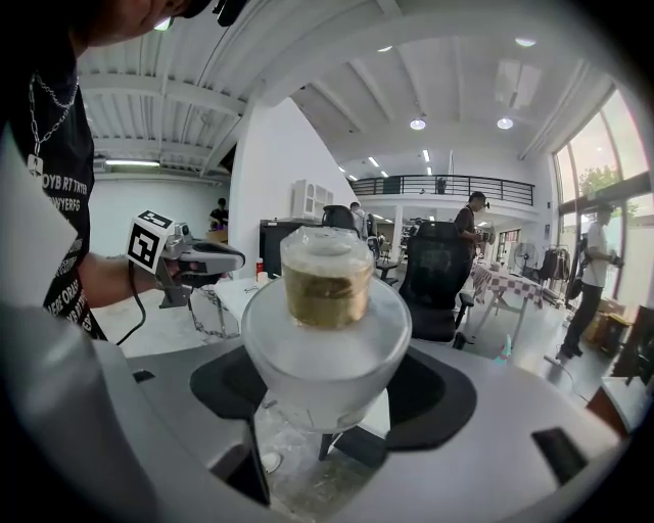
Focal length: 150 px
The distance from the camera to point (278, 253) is 146 cm.
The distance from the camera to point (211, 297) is 136 cm.
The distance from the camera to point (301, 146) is 271 cm.
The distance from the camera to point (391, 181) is 613 cm.
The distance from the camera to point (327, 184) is 353 cm.
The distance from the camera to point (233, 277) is 151 cm.
